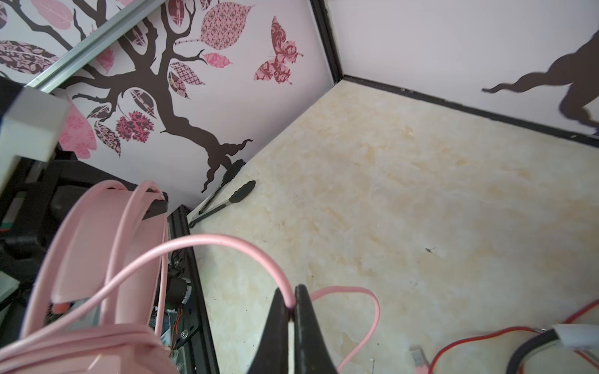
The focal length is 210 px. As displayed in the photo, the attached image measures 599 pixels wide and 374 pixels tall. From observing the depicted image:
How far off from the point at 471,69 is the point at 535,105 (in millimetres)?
129

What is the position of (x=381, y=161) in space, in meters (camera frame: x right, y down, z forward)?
(0.210, -0.035, 0.489)

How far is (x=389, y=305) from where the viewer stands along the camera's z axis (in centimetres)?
33.0

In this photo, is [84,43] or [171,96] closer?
[84,43]

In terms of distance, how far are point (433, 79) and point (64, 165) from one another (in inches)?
27.02

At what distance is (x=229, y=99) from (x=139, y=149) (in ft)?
0.96

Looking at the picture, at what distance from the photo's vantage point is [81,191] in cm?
17.2

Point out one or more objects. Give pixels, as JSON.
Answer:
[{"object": "pink cable", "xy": [211, 241]}]

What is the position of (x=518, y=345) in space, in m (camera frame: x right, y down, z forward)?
(0.276, 0.191, 0.255)

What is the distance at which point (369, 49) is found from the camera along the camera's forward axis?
62.7 cm

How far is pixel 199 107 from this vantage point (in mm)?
636

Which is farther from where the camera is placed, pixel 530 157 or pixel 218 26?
pixel 218 26

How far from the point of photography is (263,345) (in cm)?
6.3

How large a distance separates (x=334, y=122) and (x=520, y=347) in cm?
54.3

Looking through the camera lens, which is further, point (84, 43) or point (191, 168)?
point (191, 168)

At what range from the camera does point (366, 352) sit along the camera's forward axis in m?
0.31

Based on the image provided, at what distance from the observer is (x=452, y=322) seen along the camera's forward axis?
0.29m

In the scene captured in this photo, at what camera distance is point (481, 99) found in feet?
1.53
